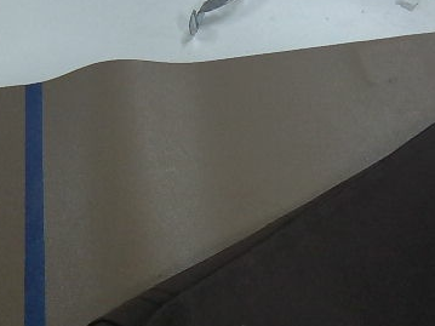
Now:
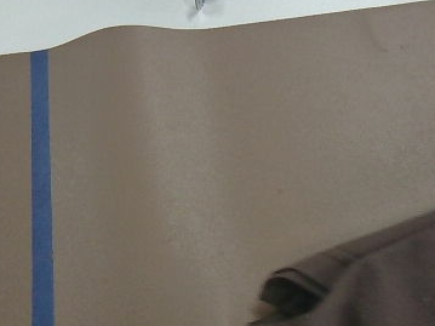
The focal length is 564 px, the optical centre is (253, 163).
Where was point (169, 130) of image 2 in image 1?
[160, 164]
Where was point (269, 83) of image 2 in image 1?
[260, 116]
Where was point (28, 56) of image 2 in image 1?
[23, 89]
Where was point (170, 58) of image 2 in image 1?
[162, 92]
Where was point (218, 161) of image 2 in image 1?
[209, 196]
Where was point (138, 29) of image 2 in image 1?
[132, 63]
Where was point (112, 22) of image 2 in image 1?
[107, 48]
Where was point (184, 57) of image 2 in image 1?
[177, 91]
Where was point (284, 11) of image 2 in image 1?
[277, 38]
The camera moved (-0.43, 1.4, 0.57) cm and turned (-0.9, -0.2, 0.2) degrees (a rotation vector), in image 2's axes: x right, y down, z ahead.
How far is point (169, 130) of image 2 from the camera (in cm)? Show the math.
Match in image 1: (160, 164)
Lens distortion: small
Without the rotation = (160, 164) rotated by (0.9, 0.2, -0.2) degrees = (162, 155)
Disparity in y = 155 − 130 = 25 px
Pixels from centre = 155 − 163 = -8 px
Depth = (focal length × move down − pixels from centre × move ahead) ÷ disparity = (564 × 1.4 − (-8) × 0.57) ÷ 25 = (789.6 − (-4.56)) ÷ 25 = 794.16 ÷ 25 = 31.8 cm
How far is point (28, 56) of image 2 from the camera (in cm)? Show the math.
Match in image 1: (23, 89)
Lens distortion: small
Without the rotation = (23, 89) rotated by (0.9, 0.2, -0.2) degrees = (25, 81)
Disparity in y = 81 − 56 = 25 px
Pixels from centre = 81 − 163 = -82 px
Depth = (focal length × move down − pixels from centre × move ahead) ÷ disparity = (564 × 1.4 − (-82) × 0.57) ÷ 25 = (789.6 − (-46.74)) ÷ 25 = 836.34 ÷ 25 = 33.5 cm
